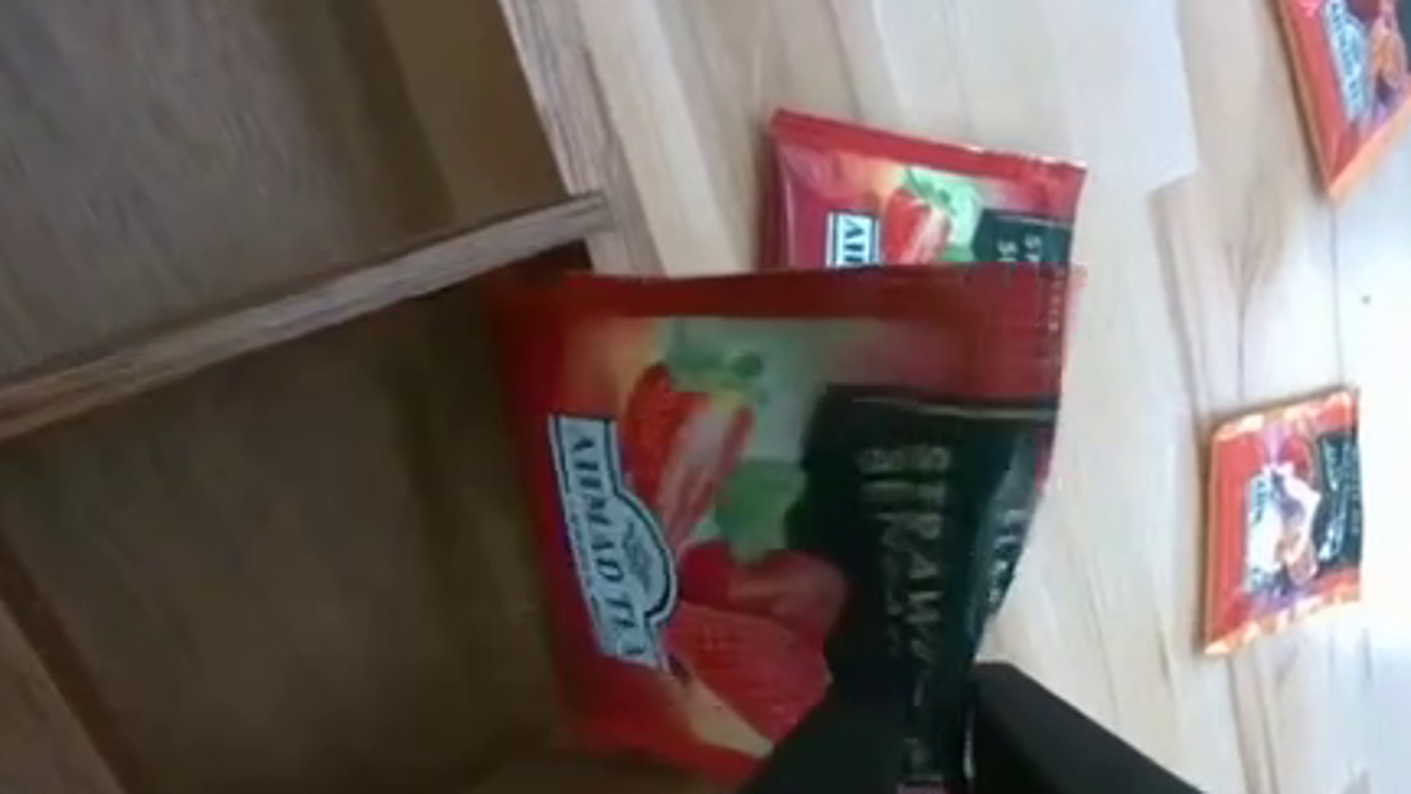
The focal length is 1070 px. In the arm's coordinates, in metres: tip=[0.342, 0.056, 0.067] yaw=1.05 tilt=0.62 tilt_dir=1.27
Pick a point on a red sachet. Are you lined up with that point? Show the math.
Red sachet: at (733, 527)
Spot straight below the gripper: (620, 541)
Gap right in the picture ≈ -0.013 m, ignoring height (the point only appears right of the landing spot because of the viewpoint)
Gap up in the picture ≈ 0.016 m
Picture right, in the arm's axes = (cos(yaw), sin(yaw)) = (cos(1.05), sin(1.05)) = (0.498, 0.867)
Picture up, in the arm's axes = (-sin(yaw), cos(yaw)) = (-0.867, 0.498)
Move = gap right · picture right + gap up · picture up = -0.013 · (0.498, 0.867) + 0.016 · (-0.867, 0.498) = (-0.020, -0.003) m
Goal = tip + move = (0.342, 0.056) + (-0.020, -0.003) = (0.322, 0.053) m
Distance to move = √((-0.020)² + (-0.003)²) = 0.02022 m
Lined up (within 0.02 m)? 0.02022 ≥ 0.02, so no
